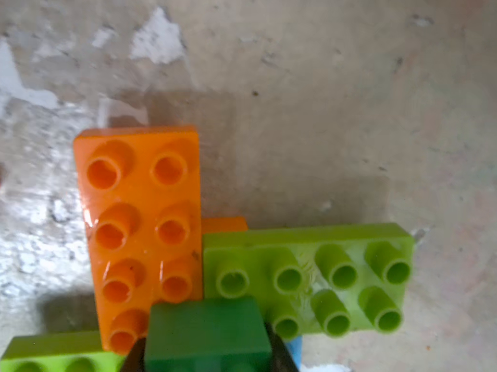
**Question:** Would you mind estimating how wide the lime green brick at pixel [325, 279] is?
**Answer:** 31 mm

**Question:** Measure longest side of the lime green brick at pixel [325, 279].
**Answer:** 61 mm

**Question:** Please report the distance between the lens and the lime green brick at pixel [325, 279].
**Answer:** 94 mm

